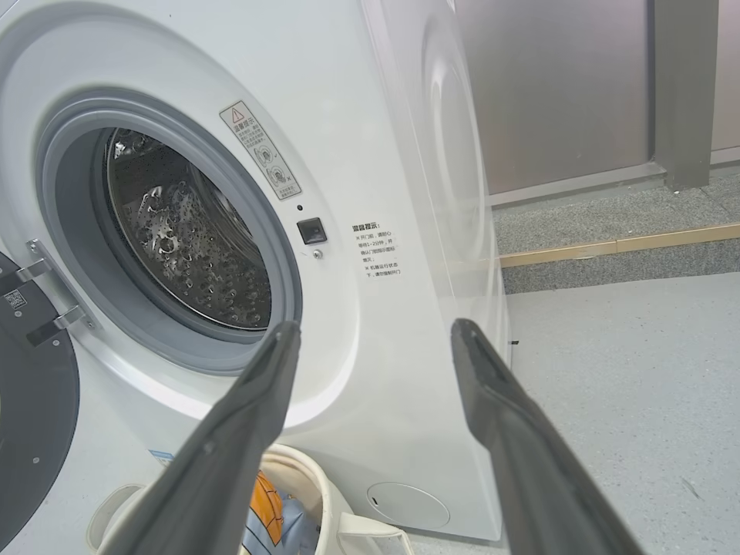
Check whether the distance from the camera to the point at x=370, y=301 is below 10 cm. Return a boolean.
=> false
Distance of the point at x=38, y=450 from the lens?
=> 47.8 cm
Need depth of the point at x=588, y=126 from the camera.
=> 106.3 cm
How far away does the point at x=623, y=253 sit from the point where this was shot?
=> 87.7 cm
